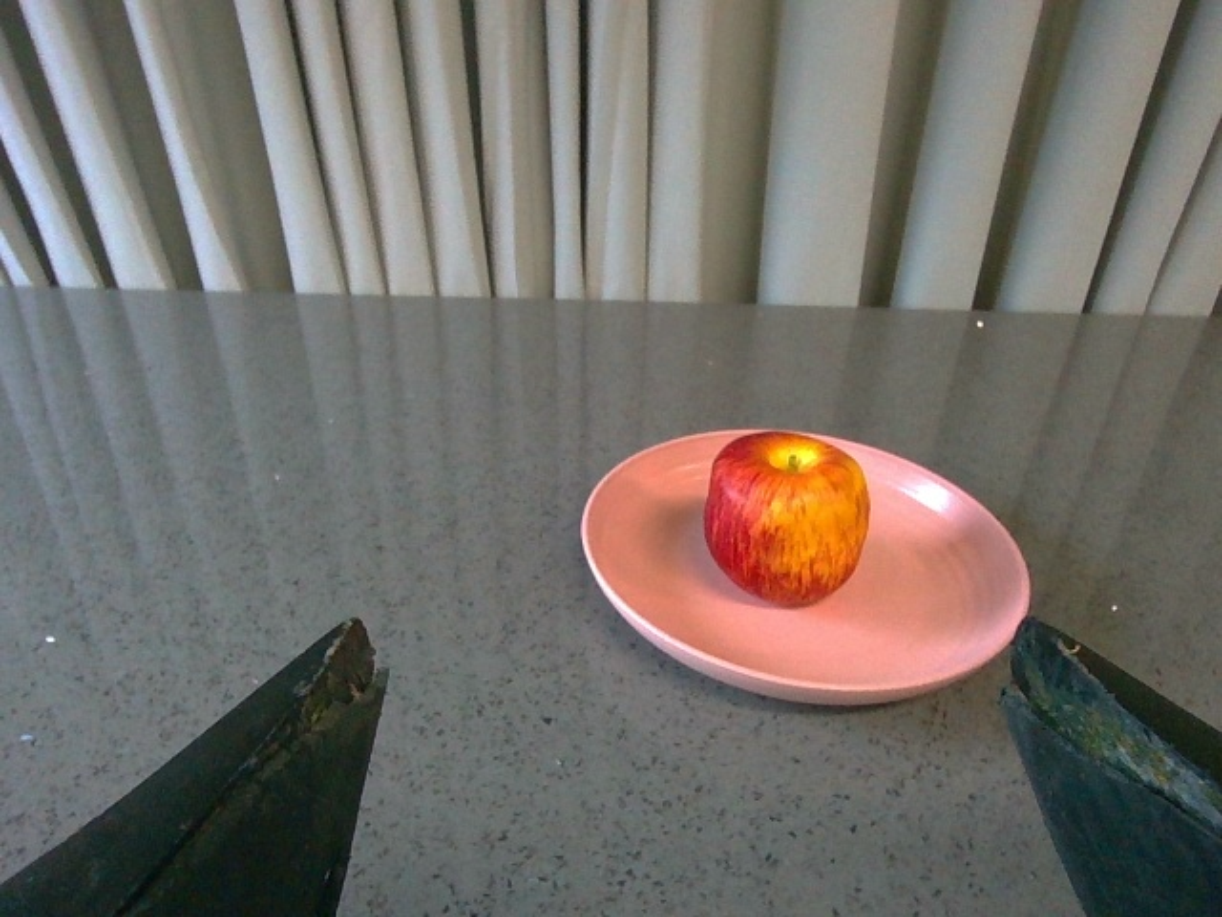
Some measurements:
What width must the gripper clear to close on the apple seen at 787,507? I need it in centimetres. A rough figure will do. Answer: 7 cm
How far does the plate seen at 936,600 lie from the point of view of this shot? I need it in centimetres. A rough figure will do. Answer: 33 cm
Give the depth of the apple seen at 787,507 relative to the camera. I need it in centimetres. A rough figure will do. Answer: 30 cm
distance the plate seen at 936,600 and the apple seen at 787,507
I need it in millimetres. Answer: 92 mm
